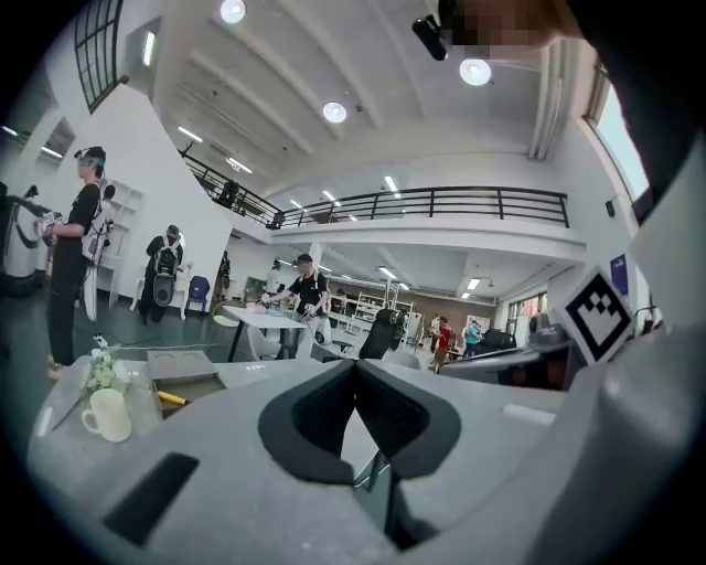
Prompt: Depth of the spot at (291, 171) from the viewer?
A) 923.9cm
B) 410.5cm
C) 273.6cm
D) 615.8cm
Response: D) 615.8cm

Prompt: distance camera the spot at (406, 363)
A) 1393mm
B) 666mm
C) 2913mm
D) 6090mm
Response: A) 1393mm

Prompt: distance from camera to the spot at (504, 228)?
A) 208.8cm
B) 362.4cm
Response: A) 208.8cm

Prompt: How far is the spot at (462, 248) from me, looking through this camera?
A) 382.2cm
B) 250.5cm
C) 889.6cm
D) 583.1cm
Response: B) 250.5cm

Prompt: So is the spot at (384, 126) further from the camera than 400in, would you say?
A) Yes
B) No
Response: B) No

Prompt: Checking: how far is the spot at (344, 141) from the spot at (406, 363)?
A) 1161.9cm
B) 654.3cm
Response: B) 654.3cm

